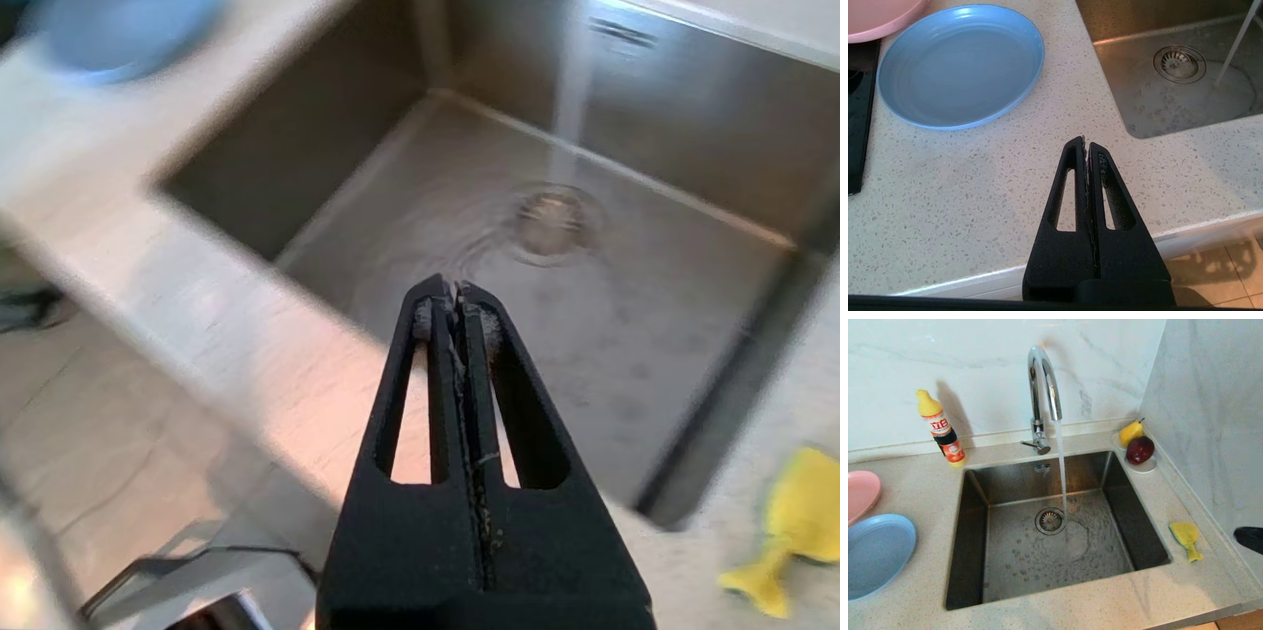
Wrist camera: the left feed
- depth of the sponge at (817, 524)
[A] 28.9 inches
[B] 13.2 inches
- [B] 13.2 inches
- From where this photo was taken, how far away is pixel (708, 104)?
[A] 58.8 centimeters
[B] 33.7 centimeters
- [A] 58.8 centimeters
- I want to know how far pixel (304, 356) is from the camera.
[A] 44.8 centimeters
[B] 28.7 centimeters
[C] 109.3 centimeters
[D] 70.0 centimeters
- [A] 44.8 centimeters
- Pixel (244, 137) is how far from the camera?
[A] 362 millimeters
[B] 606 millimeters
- [B] 606 millimeters
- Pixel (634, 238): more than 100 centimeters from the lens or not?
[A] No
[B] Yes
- [A] No
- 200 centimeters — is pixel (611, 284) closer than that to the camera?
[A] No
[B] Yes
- [B] Yes
